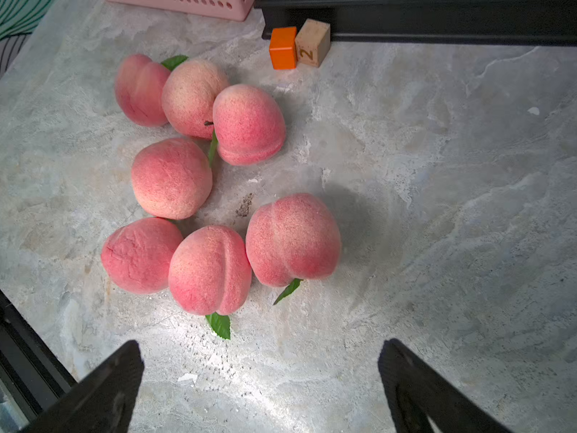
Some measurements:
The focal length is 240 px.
[request] The orange cube seen at (283, 48): lateral and vertical shift needed to align the TCP? Answer in a sentence.
[reply] You'd go 2.8cm right and 12.2cm up.
[request] how do i move the hand so it points straight at the pale wooden cube seen at (312, 42), left/right and up/down
Answer in a sentence.
[reply] Jog 5.9cm right and 12.6cm up.
[request] Robot, how far forward along the tool axis is the pale wooden cube seen at (312, 42) from your fingertips? Tell me briefly.
[reply] 25.9cm in the pointing direction.
